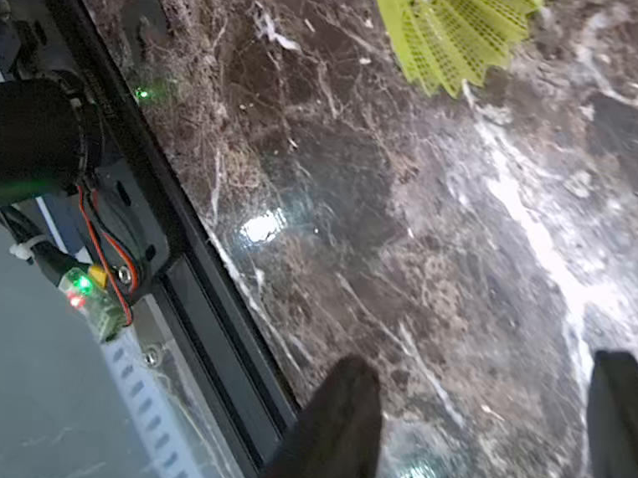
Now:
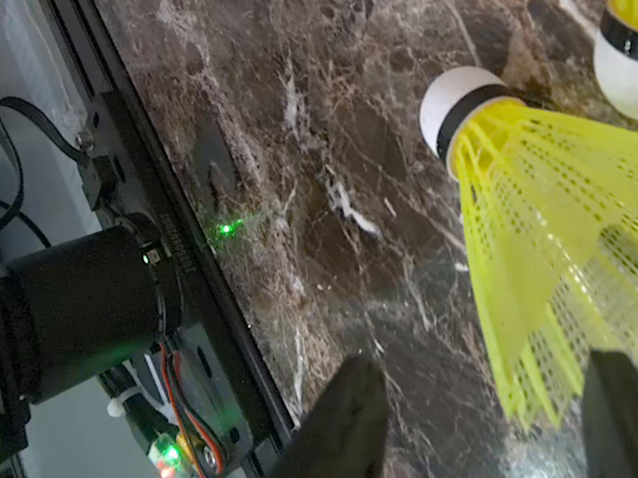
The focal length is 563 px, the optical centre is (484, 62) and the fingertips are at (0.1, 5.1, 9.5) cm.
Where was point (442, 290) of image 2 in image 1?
[349, 83]
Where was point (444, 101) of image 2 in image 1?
out of view
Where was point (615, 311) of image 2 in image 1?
[471, 55]
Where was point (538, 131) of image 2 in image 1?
out of view
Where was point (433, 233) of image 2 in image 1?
[344, 38]
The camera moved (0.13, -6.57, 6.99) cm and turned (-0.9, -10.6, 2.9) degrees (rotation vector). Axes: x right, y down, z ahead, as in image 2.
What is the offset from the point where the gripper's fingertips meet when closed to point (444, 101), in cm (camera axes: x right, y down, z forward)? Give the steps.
Same point in image 1: out of view, so can't triangulate
Depth by eye ≈ 14.6 cm
Right of the camera = (x − centre x) × depth ÷ focal length = (444 − 484) × 14.6 ÷ 563 = -1.0 cm
Down from the camera = (y − centre y) × depth ÷ focal length = (101 − 62) × 14.6 ÷ 563 = 1.0 cm
From the fingertips = (right, down, depth) − fingertips = (-1.0, 1.0, 14.6) − (0.1, 5.1, 9.5) = (-1.1, -4.1, 5.1) cm
Between the fingers? no
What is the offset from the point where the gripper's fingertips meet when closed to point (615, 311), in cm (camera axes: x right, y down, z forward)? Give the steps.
Same point in image 1: (471, 55)
Lens distortion: small
Corrected for the turn = (471, 55) rotated by (0.9, 10.6, -2.9) degrees = (575, 44)
Parallax in y = 44 − 311 = -267 px
Pixels from centre = 44 − 62 = -18 px
Depth = (focal length × move down − pixels from centre × move ahead) ÷ parallax = (563 × (-6.57) − (-18) × 6.99) ÷ (-267) = (-3698.91 − (-125.82)) ÷ (-267) = -3573.09 ÷ (-267) = 13.4 cm
Right of the camera ≈ 3.1 cm
Down from the camera ≈ 5.5 cm
From the fingertips = (right, down, depth) − fingertips = (3.1, 5.5, 13.4) − (0.1, 5.1, 9.5) = (3.0, 0.4, 3.9) cm
Between the fingers? no
